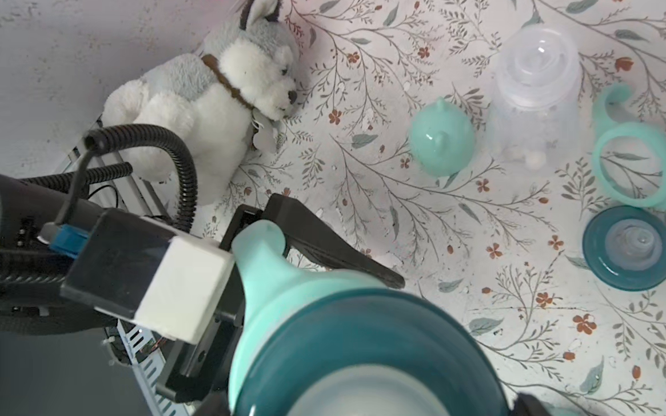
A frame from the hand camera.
(1) depth of the spot at pixel column 100, row 378
Solution: 53.5 cm.
(2) Measure how much further back the spot at pixel column 577, row 201 is relative to the spot at pixel column 392, row 328.
Solution: 25.3 cm.
(3) Need depth of the spot at pixel column 136, row 186 from the camera.
Solution: 59.0 cm.
(4) hey which is further back, the spot at pixel column 367, row 152 or the spot at pixel column 453, row 224
Solution: The spot at pixel column 367, row 152.
(5) Please estimate how far the spot at pixel column 136, row 186 lies from the spot at pixel column 367, row 152.
Solution: 35.8 cm.
(6) What distance is the spot at pixel column 506, row 83 from the camera at?
Solution: 25.2 cm.
(7) Please give distance of the spot at pixel column 577, row 201 from the spot at pixel column 506, row 83.
Solution: 15.5 cm.
